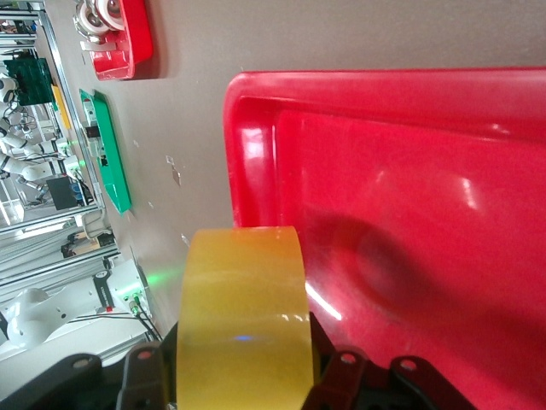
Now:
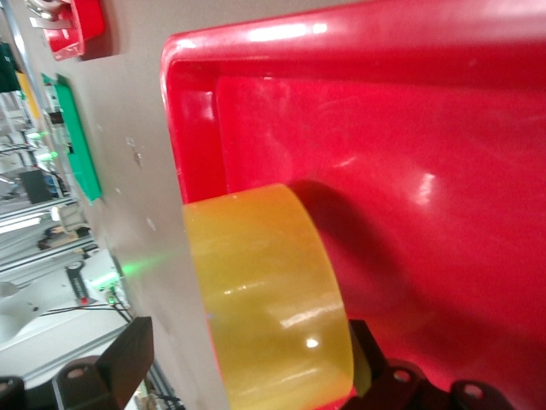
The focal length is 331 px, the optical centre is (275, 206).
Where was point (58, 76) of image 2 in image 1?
[95, 92]
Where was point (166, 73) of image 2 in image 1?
[231, 106]
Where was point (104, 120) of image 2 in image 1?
[142, 137]
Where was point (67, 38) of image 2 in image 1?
[110, 58]
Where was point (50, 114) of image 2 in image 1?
[86, 128]
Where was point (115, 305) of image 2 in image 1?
[139, 314]
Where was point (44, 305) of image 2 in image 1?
[72, 312]
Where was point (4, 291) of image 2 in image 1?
[35, 298]
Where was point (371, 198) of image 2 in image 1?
[454, 244]
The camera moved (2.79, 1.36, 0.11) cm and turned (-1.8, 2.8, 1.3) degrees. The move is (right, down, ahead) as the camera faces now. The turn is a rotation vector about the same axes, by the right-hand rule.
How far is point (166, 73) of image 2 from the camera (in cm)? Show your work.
In image 1: (231, 106)
Lens distortion: small
Corrected for the turn = (231, 106) rotated by (1.8, -2.8, -1.3) degrees = (211, 95)
Disparity in x = 211 - 166 = 45 px
Pixels from centre = 211 - 275 = -64 px
Depth = (focal length · move right - pixels from centre · move ahead) / disparity = (331 · 2.79 - (-64) · 0.11) / 45 = (923.49 - (-7.04)) / 45 = 930.53 / 45 = 20.7 cm
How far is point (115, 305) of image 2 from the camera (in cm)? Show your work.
In image 1: (139, 314)
Lens distortion: small
Corrected for the turn = (139, 314) rotated by (1.8, -2.8, -1.3) degrees = (124, 308)
Disparity in x = 124 - 115 = 9 px, too small to triangulate
Depth ≈ 115.8 cm
